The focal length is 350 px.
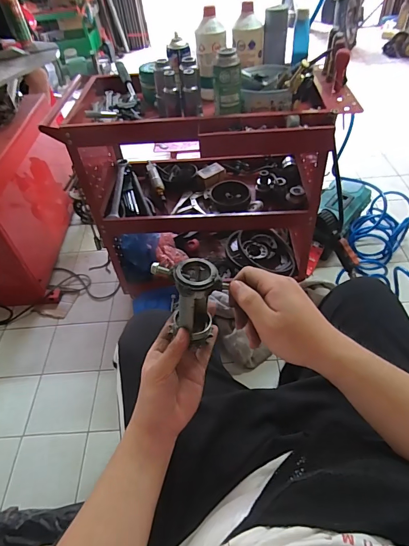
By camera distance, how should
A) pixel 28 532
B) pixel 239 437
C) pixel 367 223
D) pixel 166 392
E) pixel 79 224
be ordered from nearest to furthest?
pixel 166 392
pixel 239 437
pixel 28 532
pixel 367 223
pixel 79 224

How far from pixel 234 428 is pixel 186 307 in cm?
22.2

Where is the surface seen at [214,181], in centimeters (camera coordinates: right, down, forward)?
(3.5, -33.0, 127.8)

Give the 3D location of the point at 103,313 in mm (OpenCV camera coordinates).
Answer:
(-402, 161, 1411)

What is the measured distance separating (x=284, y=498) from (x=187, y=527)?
0.530 ft

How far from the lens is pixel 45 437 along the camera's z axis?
107.8 centimetres

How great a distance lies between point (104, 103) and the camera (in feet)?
3.608

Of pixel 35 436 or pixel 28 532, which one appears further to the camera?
pixel 35 436

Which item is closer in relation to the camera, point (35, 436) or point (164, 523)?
point (164, 523)

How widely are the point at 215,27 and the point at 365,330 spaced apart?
2.907ft

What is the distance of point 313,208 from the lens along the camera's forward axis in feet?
3.536

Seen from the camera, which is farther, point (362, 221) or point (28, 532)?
point (362, 221)

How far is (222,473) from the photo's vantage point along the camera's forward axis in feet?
1.489

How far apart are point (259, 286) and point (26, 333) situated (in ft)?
4.037

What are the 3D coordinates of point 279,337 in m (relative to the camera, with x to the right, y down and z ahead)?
(0.076, 0.064, 0.357)

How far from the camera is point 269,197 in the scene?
121.0cm

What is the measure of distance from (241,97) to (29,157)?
4.216ft

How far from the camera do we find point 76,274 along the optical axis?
158.0 centimetres

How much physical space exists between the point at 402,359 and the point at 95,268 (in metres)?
1.317

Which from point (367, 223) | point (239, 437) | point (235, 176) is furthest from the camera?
point (367, 223)

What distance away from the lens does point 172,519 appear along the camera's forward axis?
435 millimetres

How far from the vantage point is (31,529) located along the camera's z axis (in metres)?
0.681

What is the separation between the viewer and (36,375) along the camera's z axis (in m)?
1.223
